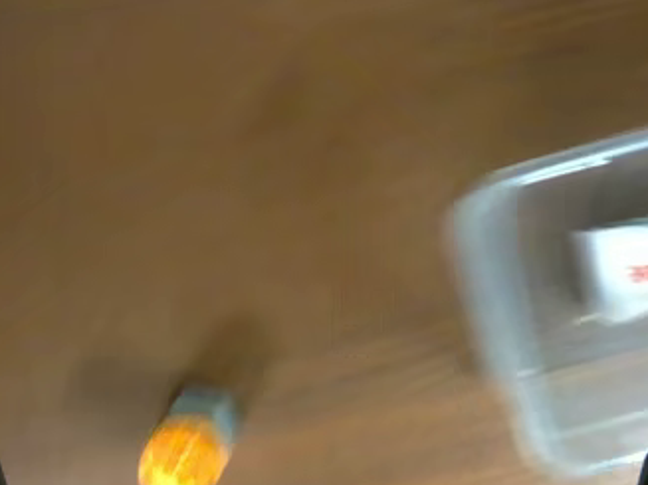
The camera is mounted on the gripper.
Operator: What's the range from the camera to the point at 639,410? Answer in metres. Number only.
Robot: 0.364
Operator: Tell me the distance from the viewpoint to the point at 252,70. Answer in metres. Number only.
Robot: 0.353
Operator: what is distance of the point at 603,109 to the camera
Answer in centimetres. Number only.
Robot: 35.7
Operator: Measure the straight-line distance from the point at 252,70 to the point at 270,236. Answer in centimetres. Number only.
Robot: 9.1
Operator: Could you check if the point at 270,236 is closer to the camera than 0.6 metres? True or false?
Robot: true
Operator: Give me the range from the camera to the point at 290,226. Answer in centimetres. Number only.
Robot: 35.6
